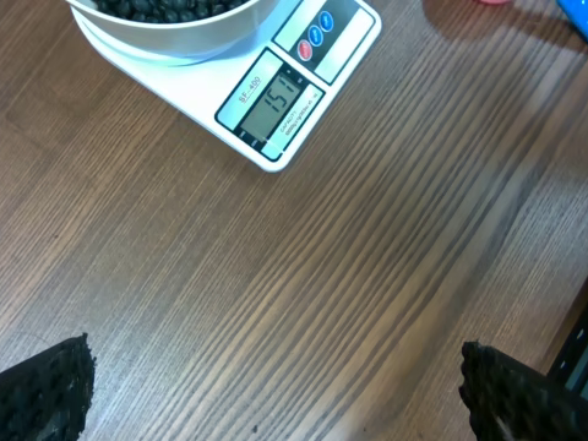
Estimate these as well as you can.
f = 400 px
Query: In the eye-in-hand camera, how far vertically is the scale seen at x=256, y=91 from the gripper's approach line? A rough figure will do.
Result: About 3 centimetres up.
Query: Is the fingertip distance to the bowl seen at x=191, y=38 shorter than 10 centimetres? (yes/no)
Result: No.
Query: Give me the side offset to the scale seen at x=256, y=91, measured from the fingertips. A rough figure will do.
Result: Should be 2 centimetres to the left.
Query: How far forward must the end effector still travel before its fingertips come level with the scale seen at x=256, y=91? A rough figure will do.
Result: About 23 centimetres along the axis.
